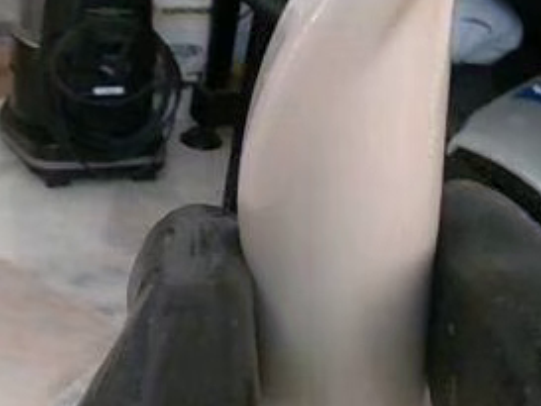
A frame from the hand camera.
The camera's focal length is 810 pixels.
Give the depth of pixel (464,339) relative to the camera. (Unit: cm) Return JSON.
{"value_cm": 7.6}
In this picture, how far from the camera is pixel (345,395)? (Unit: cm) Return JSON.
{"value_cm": 8.8}
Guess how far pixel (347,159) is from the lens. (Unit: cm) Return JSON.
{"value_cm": 7.4}
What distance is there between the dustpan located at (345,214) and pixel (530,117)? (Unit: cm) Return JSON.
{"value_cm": 81.7}
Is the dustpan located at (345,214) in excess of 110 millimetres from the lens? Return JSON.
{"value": false}
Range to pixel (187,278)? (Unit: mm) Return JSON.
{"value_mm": 77}
